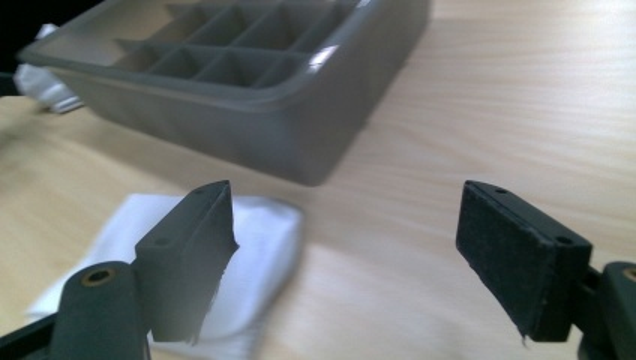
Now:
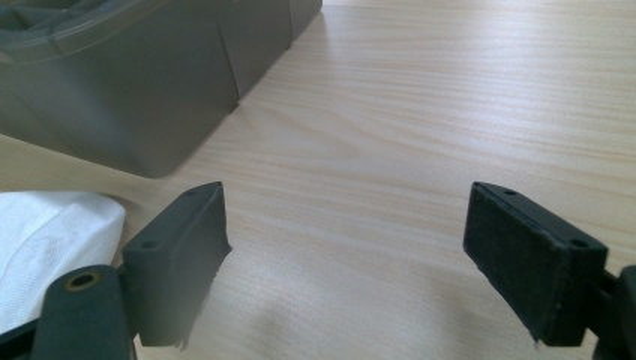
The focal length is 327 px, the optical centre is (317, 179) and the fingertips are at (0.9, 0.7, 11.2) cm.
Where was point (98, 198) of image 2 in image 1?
[274, 202]
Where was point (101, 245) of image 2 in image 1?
[294, 241]
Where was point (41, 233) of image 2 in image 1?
[246, 229]
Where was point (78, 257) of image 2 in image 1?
[281, 249]
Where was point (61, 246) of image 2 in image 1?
[265, 241]
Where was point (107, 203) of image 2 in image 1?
[284, 207]
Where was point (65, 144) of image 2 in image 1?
[239, 157]
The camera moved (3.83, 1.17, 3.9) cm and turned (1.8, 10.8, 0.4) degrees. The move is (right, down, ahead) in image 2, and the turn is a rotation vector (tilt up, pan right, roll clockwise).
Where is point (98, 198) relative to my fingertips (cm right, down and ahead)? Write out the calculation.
In image 1: (274, 202)
Lens distortion: small
Corrected for the turn = (274, 202) rotated by (-1.8, -10.8, -0.4) degrees = (209, 214)
Parallax in x = 209 − 98 = 111 px
Pixels from centre = 209 − 317 = -108 px
Depth = (focal length × move right − pixels from centre × move ahead) / parallax = (327 × 3.83 − (-108) × 3.9) / 111 = (1252.41 − (-421.2)) / 111 = 1673.61 / 111 = 15.1 cm
Right of the camera ≈ -10.3 cm
Down from the camera ≈ 0.9 cm
Offset = (right, down, depth) − fingertips = (-10.3, 0.9, 15.1) − (0.9, 0.7, 11.2) = (-11.2, 0.2, 3.9) cm
Between the fingers? no
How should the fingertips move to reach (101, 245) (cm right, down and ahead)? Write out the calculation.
In image 1: (294, 241)
Lens distortion: small
Corrected for the turn = (294, 241) rotated by (-1.8, -10.8, -0.4) degrees = (231, 254)
Parallax in x = 231 − 101 = 130 px
Pixels from centre = 231 − 317 = -86 px
Depth = (focal length × move right − pixels from centre × move ahead) / parallax = (327 × 3.83 − (-86) × 3.9) / 130 = (1252.41 − (-335.4)) / 130 = 1587.81 / 130 = 12.2 cm
Right of the camera = (x − centre x) × depth / focal length = (101 − 317) × 12.2 / 327 = -8.1 cm
Down from the camera = (y − centre y) × depth / focal length = (245 − 179) × 12.2 / 327 = 2.5 cm
Offset = (right, down, depth) − fingertips = (-8.1, 2.5, 12.2) − (0.9, 0.7, 11.2) = (-9.0, 1.8, 1.0) cm
Between the fingers? no
